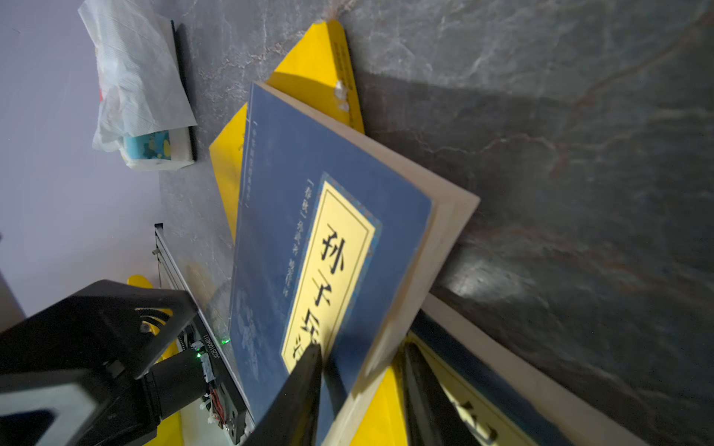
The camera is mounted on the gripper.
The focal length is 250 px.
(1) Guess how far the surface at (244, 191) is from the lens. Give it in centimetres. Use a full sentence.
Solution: The distance between the lens and the surface at (244, 191) is 15.1 cm.
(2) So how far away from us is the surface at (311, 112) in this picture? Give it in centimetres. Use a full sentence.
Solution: The estimated depth of the surface at (311, 112) from the camera is 9.8 cm.
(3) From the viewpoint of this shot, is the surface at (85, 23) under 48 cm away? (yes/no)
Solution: Yes.
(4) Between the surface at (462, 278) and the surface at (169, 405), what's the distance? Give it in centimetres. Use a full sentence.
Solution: Measured in 3D, the distance from the surface at (462, 278) to the surface at (169, 405) is 38.2 cm.
